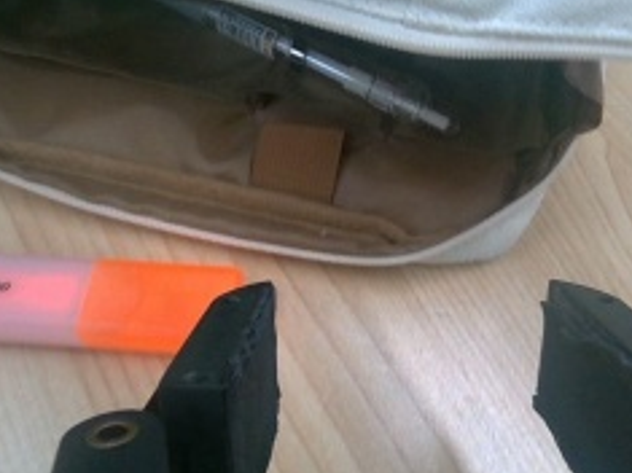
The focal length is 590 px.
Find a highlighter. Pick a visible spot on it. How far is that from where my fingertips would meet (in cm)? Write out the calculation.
Where the fingertips would meet: pixel (405, 326), depth ≈ 11.2 cm
Highlighter: pixel (33, 296), depth ≈ 15.5 cm
Forward = object depth - fingertip depth = 15.5 - 11.2 = 4.3 cm
Right of the fingertips ≈ -9.6 cm
Down from the fingertips ≈ -0.5 cm
Distance = √(forward² + right² + down²) = √(4.3² + (-9.6)² + (-0.5)²) = 10.5 cm
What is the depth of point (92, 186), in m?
0.176
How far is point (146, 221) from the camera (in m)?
0.172
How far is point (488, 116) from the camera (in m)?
0.180
